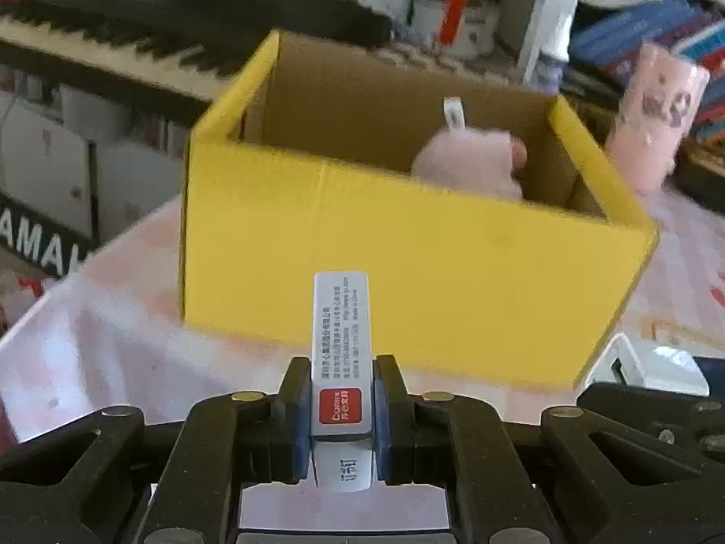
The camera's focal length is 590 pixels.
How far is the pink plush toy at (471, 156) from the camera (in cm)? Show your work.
Physical span ≈ 6.1 cm
Opposite edges: (433, 136), (516, 181)
Span in the image = √((516 − 433)² + (181 − 136)²) = 94 px
Depth = focal length × physical span ÷ span in the image = 590 × 6.1 ÷ 94 = 38.3 cm
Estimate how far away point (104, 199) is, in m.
1.208
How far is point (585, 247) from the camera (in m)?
0.274
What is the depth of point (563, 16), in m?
0.570
